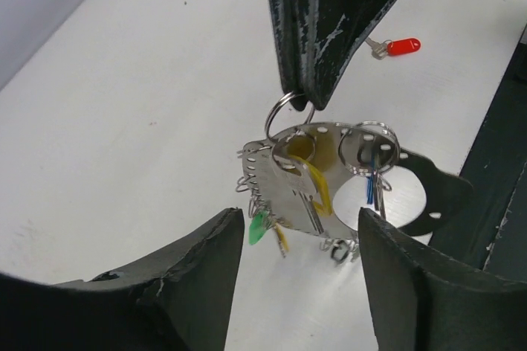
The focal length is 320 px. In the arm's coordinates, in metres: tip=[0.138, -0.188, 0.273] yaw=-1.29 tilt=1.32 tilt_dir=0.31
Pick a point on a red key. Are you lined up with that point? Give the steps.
Red key: at (404, 46)
Spot straight below the gripper: (327, 281)
Offset right in the image ≈ 0.119 m
Offset up in the image ≈ 0.306 m
Image right, in the arm's axes = (cos(yaw), sin(yaw)) = (cos(-1.29), sin(-1.29)) = (0.277, -0.961)
Image up, in the arm's axes = (-sin(yaw), cos(yaw)) = (0.961, 0.277)
Move = offset right × image right + offset up × image up = 0.119 × (0.277, -0.961) + 0.306 × (0.961, 0.277) = (0.327, -0.030) m
New position = tip + move = (0.138, -0.188) + (0.327, -0.030) = (0.465, -0.218) m
Distance to move = √(0.327² + (-0.030)²) = 0.328 m
Lined up (within 0.02 m)? 0.328 ≥ 0.02, so no
